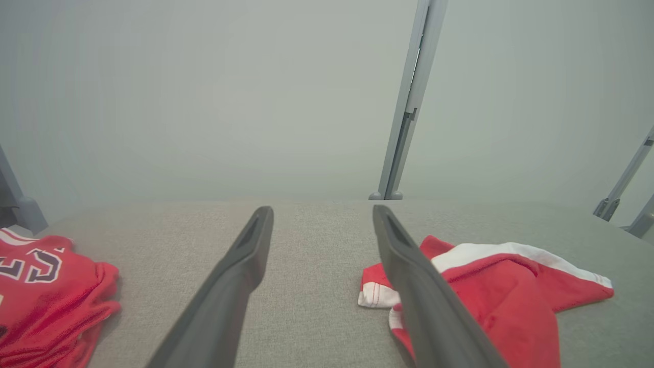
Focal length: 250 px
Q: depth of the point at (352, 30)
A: around 58.2 centimetres
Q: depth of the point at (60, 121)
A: around 53.6 centimetres
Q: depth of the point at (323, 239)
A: around 35.0 centimetres
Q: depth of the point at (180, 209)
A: around 40.1 centimetres
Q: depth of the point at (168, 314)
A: around 23.0 centimetres
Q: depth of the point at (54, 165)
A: around 57.5 centimetres
